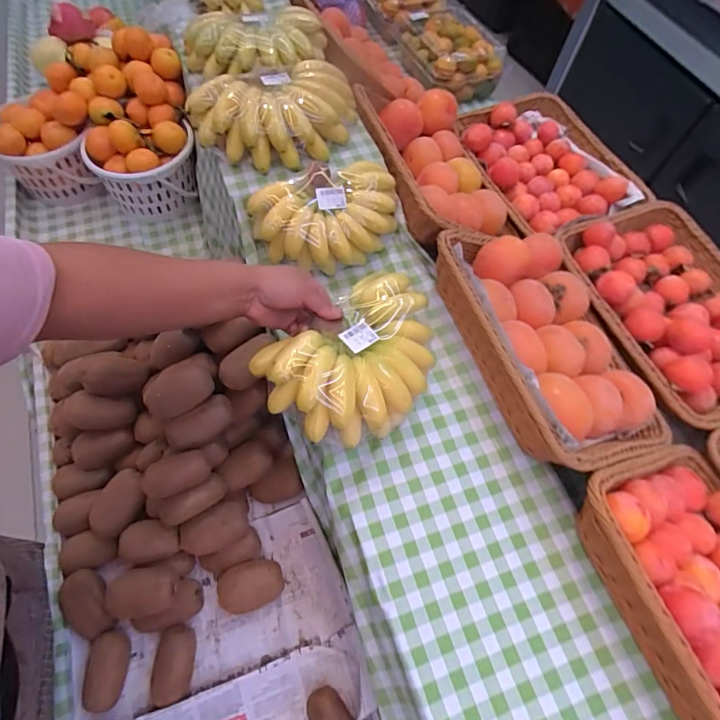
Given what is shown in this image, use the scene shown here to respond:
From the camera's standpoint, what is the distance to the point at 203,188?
2.178 feet

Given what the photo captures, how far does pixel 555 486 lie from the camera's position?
534 millimetres

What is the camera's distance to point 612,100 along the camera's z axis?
1267 mm

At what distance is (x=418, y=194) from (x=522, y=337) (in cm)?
22.8

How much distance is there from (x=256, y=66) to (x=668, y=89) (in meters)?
1.17

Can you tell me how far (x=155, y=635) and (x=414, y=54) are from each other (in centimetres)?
94.0

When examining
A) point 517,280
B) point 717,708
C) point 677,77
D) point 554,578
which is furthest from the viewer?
point 677,77

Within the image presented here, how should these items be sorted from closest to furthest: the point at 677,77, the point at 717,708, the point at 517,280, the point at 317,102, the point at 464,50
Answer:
1. the point at 717,708
2. the point at 317,102
3. the point at 517,280
4. the point at 464,50
5. the point at 677,77

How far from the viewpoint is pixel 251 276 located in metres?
0.47

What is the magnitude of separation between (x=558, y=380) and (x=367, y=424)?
222mm

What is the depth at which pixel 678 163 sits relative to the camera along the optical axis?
117.7cm

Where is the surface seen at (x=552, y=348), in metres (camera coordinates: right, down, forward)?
(0.241, -0.016, 0.590)

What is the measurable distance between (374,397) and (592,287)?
36.8 cm

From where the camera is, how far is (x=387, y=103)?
2.266 ft

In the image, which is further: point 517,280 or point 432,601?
point 517,280

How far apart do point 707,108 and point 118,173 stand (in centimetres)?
124.5

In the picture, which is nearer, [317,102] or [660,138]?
[317,102]

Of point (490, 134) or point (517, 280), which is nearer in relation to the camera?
point (517, 280)

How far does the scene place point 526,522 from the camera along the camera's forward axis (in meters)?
0.52

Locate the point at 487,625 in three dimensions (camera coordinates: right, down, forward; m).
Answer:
(0.124, 0.259, 0.475)

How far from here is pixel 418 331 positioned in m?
0.54

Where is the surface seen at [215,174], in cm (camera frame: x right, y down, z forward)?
(-19.8, -25.4, 61.2)

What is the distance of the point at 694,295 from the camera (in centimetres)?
66.4
